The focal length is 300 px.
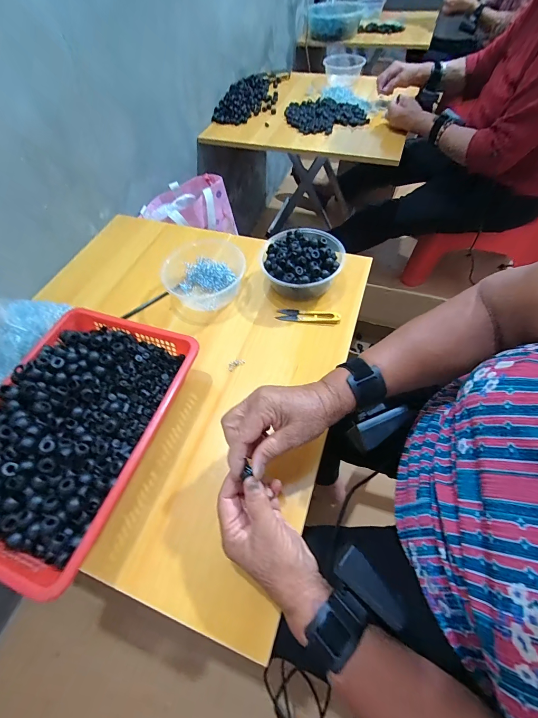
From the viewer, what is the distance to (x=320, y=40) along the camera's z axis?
1.286 metres

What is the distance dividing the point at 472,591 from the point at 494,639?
0.030 meters

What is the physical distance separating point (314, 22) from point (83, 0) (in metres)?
1.141

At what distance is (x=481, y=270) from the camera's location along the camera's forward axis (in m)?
1.194

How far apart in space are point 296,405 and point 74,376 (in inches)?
11.51

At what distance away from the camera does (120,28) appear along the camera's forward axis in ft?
2.018

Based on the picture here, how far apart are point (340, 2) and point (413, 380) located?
70.47 inches

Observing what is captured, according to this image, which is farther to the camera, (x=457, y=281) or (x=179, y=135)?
(x=457, y=281)

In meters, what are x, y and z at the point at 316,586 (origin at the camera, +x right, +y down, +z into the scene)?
(0.043, 0.208, 0.278)

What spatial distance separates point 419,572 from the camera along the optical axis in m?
0.310

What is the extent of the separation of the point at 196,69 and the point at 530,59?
809 millimetres

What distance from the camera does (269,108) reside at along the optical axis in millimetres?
957

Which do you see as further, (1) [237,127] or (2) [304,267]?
(1) [237,127]

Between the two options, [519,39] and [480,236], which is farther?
[480,236]

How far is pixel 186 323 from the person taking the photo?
1.712ft

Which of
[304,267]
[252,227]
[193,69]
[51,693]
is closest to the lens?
[304,267]

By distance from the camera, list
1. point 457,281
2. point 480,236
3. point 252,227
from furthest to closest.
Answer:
point 252,227
point 457,281
point 480,236

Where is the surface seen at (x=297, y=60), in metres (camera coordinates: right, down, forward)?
(0.121, -1.259, 1.260)

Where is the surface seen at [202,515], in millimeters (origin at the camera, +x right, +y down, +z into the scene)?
(-79, 187, 364)

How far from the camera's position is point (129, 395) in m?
0.407

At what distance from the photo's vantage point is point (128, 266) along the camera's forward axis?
0.667 m

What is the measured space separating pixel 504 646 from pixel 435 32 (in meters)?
1.981

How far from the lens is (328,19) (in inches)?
48.74
